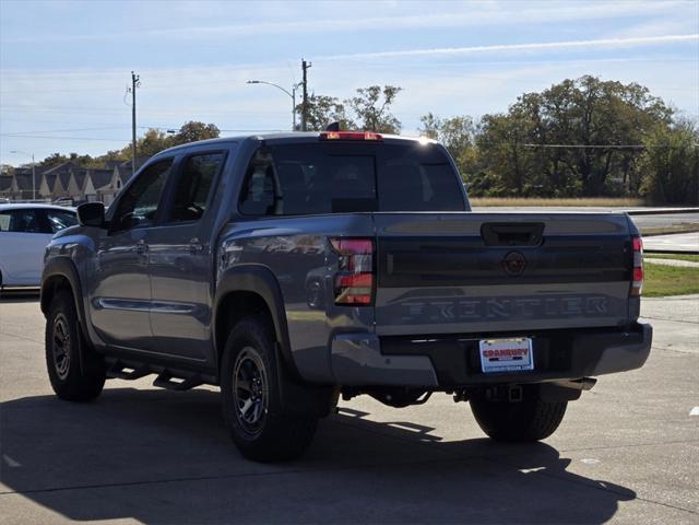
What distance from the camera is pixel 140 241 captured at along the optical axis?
28.7 ft

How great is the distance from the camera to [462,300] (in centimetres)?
670

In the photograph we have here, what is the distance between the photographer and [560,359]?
698 centimetres

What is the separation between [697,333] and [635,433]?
6.82m

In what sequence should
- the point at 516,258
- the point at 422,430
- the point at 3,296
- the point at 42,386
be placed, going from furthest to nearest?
the point at 3,296 → the point at 42,386 → the point at 422,430 → the point at 516,258

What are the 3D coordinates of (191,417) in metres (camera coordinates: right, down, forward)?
(-1.17, 1.14, 9.13)

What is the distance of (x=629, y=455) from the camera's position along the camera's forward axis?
7672mm

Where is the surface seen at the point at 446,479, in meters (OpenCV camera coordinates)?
(0.55, 1.22, 6.96)

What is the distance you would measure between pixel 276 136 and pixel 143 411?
2.54 m

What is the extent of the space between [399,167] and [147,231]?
1.83 meters

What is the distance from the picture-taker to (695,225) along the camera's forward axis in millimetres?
46062

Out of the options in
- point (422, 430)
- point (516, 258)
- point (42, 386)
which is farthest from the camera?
point (42, 386)

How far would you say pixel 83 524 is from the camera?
591cm

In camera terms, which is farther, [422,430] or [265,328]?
[422,430]

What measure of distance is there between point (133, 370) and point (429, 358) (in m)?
3.87

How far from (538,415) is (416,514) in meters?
2.06

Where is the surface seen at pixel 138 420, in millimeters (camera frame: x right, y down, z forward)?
(-1537, 1148, 8977)

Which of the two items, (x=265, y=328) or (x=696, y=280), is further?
(x=696, y=280)

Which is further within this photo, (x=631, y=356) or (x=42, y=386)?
(x=42, y=386)

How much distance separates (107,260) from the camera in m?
9.23

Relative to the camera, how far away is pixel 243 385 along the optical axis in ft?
24.3

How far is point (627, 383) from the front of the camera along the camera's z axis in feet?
35.7

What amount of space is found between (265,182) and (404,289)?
1902mm
